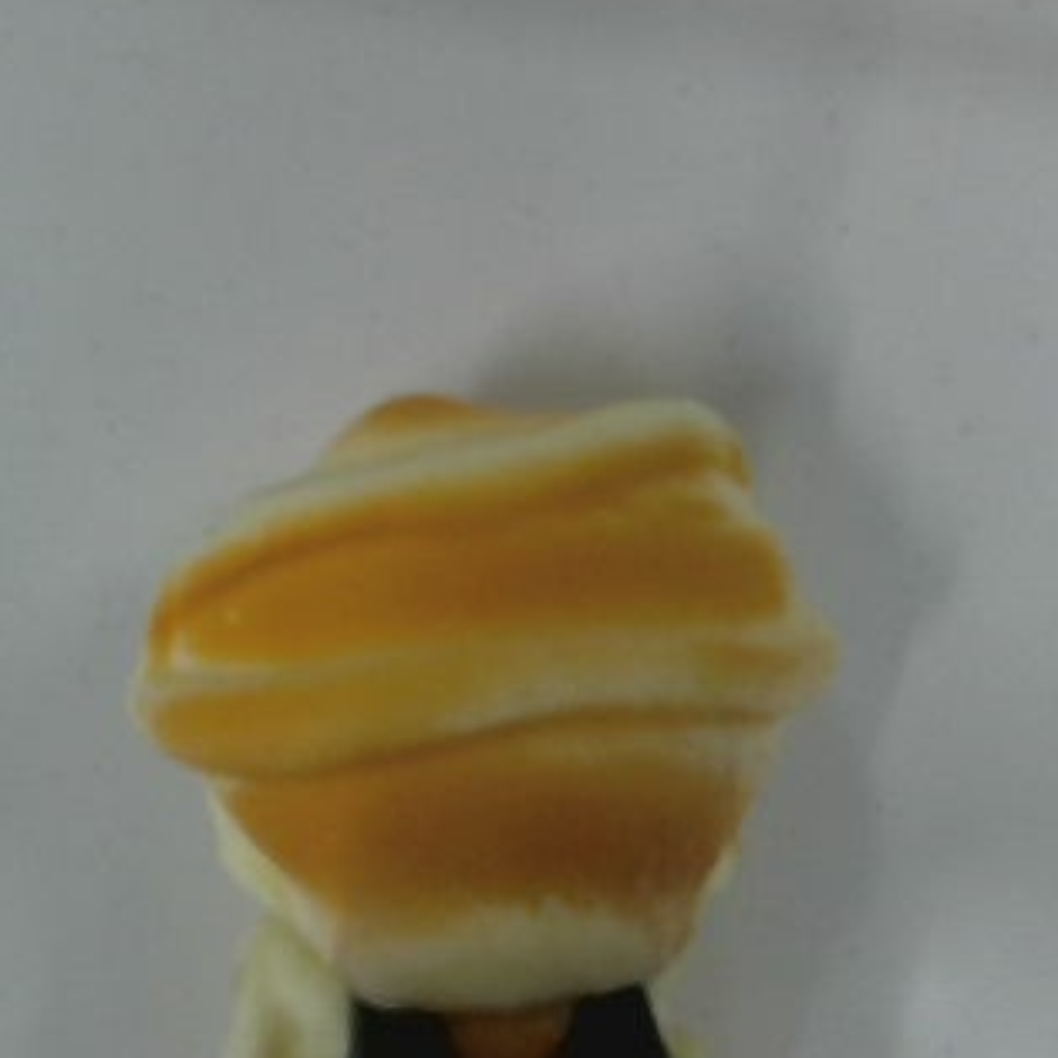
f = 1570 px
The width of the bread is 0.054 m.
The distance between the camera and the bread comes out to 0.125 m.
